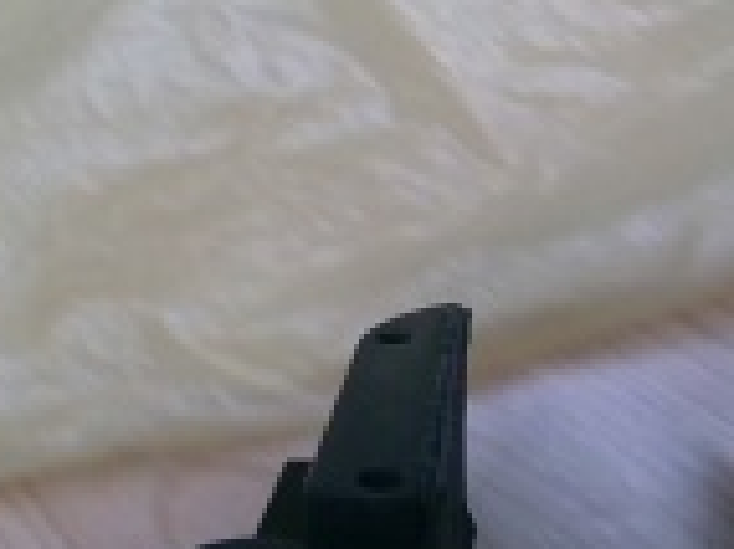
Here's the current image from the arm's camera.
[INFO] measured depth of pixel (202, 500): 11.3 cm
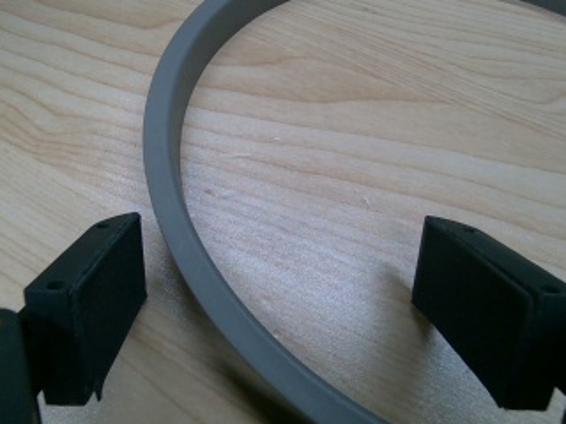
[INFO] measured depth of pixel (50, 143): 12.0 cm
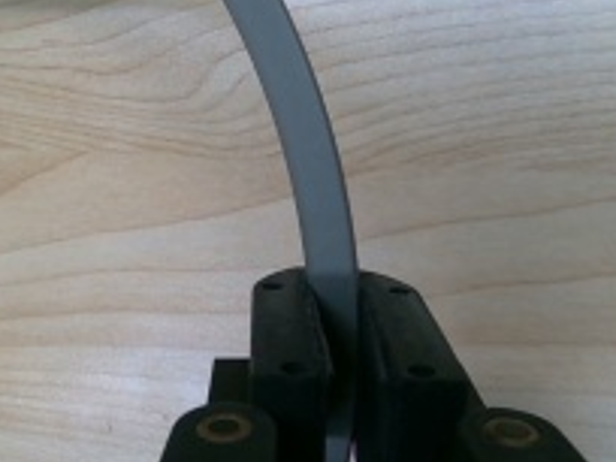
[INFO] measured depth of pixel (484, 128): 15.3 cm
